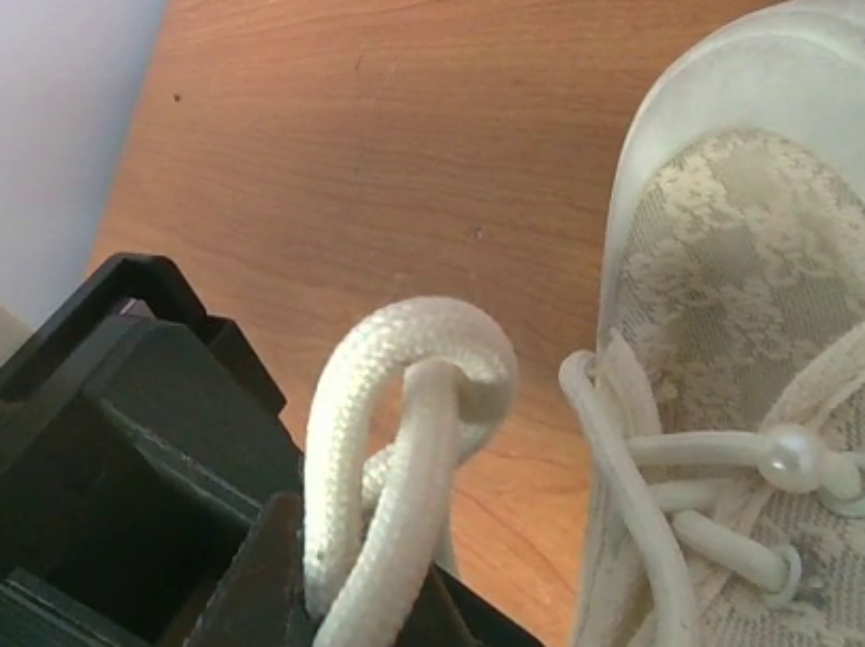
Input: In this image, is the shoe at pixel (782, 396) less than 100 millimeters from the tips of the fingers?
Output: Yes
